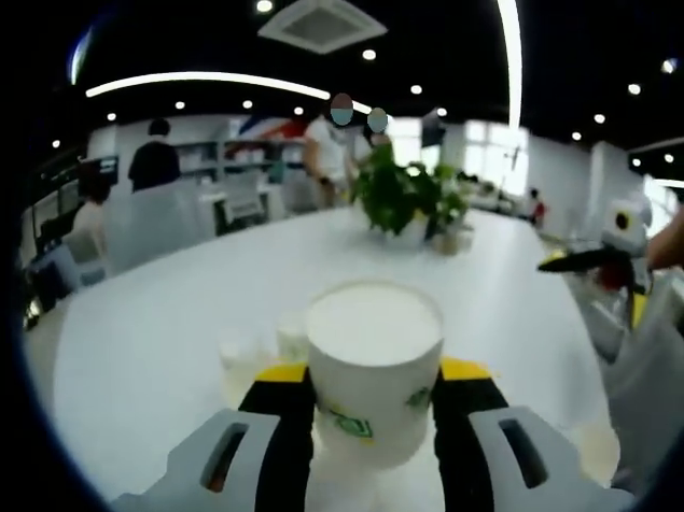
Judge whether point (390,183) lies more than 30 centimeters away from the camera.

Yep.

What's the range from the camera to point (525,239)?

91 centimeters.

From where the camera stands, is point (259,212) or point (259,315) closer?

Point (259,315).

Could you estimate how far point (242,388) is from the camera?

17 centimeters.

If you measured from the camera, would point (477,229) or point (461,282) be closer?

Point (461,282).

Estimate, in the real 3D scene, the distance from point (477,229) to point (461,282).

69 centimeters.

